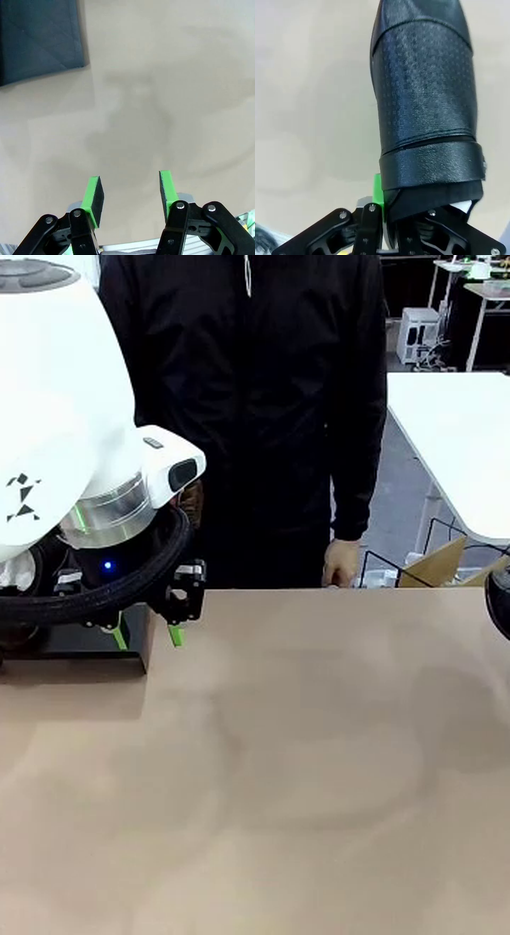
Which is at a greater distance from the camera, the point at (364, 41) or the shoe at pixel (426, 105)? the point at (364, 41)
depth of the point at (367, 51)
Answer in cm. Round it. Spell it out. twenty-four centimetres
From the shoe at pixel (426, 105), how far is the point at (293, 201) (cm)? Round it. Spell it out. thirty-six centimetres
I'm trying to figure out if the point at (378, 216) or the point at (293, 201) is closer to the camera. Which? the point at (378, 216)
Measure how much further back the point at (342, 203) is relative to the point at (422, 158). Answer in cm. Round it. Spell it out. twenty-three centimetres
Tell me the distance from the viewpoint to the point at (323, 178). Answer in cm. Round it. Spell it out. thirty-one centimetres
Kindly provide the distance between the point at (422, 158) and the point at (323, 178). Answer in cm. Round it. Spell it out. twenty-six centimetres
